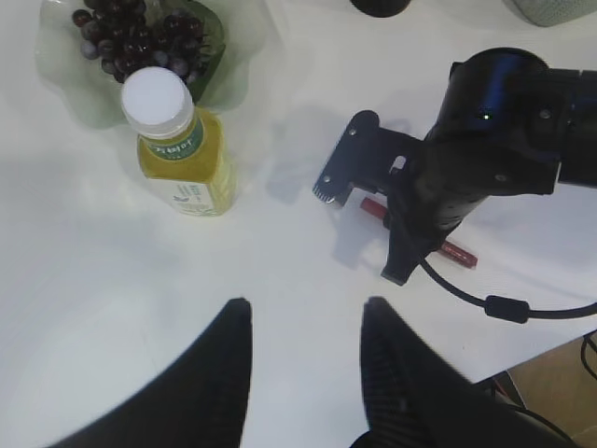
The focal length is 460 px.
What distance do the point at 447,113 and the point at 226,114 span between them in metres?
0.28

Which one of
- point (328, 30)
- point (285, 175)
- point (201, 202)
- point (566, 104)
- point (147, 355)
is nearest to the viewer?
point (566, 104)

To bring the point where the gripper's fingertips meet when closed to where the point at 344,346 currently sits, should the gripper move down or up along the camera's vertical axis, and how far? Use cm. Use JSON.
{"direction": "down", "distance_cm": 10.3}

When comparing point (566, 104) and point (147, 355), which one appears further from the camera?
point (147, 355)

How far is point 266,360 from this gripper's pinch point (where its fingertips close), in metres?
0.34

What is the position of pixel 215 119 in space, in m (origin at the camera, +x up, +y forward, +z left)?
(0.070, 0.358, 0.065)

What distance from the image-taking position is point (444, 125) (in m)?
0.27

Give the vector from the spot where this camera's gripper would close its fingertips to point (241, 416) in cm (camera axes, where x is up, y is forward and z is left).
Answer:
(-1.5, -1.7, 1.5)

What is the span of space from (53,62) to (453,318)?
1.519 feet

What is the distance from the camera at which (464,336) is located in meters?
0.46

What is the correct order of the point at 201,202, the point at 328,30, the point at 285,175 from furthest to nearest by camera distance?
the point at 328,30 → the point at 285,175 → the point at 201,202

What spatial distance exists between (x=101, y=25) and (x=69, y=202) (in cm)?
17.7

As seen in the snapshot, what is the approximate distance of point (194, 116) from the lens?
0.983 ft

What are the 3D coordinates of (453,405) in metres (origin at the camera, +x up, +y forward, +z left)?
(-0.031, 0.072, -0.024)

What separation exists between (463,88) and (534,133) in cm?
4.7

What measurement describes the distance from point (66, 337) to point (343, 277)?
27.0 centimetres

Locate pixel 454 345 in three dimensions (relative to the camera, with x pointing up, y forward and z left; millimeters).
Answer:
(-135, 453, -152)

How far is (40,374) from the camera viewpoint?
0.43 metres

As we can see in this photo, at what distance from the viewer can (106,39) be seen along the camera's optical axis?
44.9cm

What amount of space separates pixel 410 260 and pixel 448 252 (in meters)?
0.10

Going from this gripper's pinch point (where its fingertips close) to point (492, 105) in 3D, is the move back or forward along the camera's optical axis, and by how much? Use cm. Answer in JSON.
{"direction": "forward", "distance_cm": 12.6}

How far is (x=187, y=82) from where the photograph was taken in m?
0.46

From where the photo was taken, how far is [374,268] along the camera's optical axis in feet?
1.53

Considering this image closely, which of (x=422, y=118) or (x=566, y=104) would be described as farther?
(x=422, y=118)

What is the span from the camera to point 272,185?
480mm

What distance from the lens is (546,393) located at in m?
1.25

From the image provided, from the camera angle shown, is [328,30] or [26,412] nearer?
[26,412]
